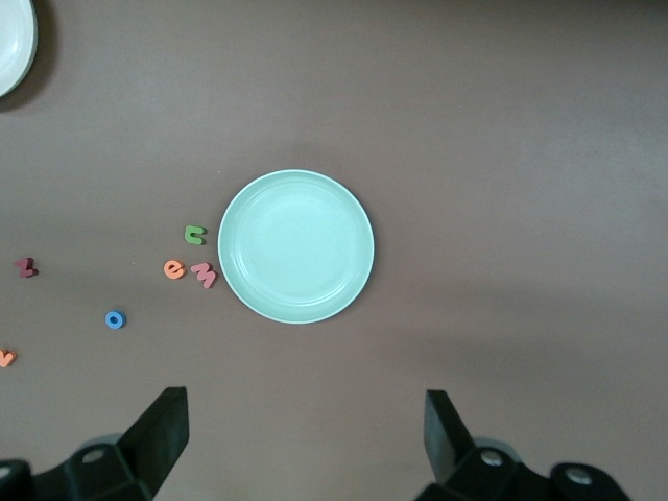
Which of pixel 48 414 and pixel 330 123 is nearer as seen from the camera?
pixel 330 123

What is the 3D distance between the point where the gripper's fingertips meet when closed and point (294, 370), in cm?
42.2

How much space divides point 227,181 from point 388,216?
216 millimetres

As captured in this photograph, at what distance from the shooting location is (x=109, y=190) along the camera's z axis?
1.772 ft

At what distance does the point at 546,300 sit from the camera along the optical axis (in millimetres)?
531

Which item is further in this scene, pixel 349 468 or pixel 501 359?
pixel 349 468

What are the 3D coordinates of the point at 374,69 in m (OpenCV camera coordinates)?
(0.046, -0.224, 0.494)

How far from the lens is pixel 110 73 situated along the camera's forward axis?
51.3 centimetres

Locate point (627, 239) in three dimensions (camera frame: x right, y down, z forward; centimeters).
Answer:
(37.3, -1.6, 51.2)

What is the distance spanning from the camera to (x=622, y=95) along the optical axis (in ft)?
1.59

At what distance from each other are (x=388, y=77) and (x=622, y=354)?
47.8 cm

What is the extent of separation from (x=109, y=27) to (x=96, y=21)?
0.056ft

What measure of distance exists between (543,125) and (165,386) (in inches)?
24.51

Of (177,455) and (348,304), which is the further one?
(348,304)

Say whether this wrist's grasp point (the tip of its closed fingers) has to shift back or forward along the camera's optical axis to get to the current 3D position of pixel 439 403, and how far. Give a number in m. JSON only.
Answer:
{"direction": "back", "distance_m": 0.031}

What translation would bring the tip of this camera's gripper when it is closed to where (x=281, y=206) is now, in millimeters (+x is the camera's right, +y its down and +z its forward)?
(-60, -119, 358)

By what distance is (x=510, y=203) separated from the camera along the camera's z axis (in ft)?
1.68

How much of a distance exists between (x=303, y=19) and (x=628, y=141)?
42.7cm

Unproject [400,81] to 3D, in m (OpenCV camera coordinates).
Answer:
(0.078, -0.209, 0.495)

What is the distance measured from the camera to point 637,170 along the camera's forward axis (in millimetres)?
497

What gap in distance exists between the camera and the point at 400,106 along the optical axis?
0.50m

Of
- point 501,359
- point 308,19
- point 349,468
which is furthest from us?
point 349,468

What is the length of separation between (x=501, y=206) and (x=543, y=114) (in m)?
0.12

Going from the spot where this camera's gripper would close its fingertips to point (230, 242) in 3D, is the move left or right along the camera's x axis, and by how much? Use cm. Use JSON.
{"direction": "left", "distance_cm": 12.7}

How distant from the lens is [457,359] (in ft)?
1.81

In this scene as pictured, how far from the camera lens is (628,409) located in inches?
21.68

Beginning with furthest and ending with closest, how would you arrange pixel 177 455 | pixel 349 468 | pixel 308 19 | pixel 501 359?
1. pixel 349 468
2. pixel 501 359
3. pixel 308 19
4. pixel 177 455
